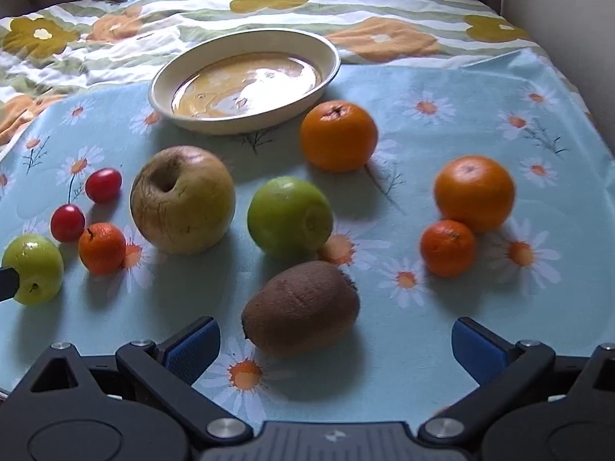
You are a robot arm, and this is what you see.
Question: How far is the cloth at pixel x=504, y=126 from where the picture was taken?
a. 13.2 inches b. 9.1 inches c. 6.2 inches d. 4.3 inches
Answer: a

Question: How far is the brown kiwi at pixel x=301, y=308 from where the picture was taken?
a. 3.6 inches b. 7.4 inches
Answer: b

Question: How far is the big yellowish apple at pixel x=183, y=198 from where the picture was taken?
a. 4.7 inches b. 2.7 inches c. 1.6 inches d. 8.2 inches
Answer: d

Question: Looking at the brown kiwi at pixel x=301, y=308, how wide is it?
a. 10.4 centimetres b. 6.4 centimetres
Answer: b

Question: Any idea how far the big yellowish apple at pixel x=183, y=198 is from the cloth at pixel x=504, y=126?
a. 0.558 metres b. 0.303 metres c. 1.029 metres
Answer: b

